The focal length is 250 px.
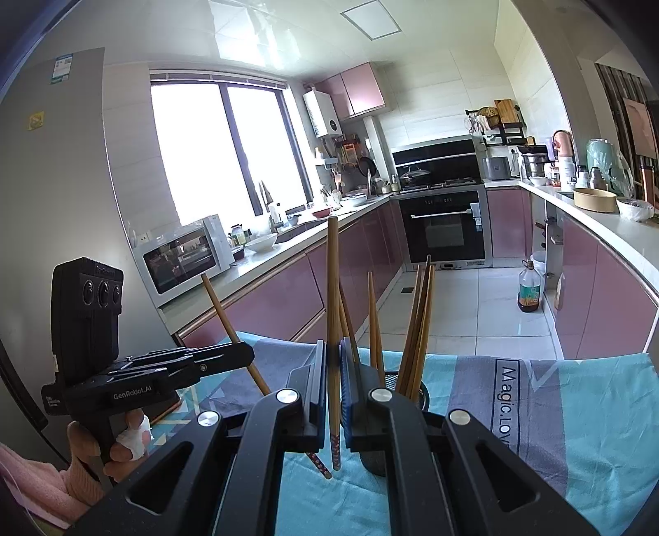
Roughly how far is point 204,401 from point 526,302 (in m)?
1.706

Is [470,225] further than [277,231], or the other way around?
[470,225]

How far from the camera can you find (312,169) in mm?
2129

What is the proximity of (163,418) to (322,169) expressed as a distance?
2242 mm

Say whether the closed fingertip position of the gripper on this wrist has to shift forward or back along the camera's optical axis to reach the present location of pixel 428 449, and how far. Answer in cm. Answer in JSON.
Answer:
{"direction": "back", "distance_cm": 7.9}

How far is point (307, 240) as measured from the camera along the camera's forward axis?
1154mm

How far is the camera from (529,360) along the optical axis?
0.259m

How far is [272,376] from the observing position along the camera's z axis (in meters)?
0.419

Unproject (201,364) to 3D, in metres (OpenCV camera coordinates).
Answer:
(-0.082, 0.050, 0.140)

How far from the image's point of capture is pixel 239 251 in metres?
1.152

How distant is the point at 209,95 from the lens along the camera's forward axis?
1.275 m

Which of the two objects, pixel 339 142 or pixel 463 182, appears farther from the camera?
pixel 339 142

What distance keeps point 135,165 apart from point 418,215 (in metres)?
2.091

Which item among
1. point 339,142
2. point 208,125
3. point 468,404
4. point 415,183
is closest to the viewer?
point 468,404

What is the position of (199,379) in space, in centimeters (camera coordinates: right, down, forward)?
(-8.4, 5.9, 13.7)

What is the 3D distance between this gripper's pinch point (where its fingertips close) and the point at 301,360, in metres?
0.324

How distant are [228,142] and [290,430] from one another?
6.256 feet

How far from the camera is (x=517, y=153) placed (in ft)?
5.316

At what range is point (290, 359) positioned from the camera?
1.466 feet

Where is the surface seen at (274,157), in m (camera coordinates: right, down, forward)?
(-0.473, -1.076, 1.893)

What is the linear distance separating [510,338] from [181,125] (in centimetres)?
234.7

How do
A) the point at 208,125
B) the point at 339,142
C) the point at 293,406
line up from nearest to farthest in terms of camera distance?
the point at 293,406, the point at 208,125, the point at 339,142

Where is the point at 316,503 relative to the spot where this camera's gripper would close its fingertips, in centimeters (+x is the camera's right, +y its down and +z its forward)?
(-1.6, 19.3, 6.4)

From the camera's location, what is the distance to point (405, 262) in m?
2.324

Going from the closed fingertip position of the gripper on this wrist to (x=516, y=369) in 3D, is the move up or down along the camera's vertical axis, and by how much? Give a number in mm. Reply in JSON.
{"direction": "down", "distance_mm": 76}

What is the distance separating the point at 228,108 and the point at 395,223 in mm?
1713

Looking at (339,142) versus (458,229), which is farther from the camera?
(339,142)
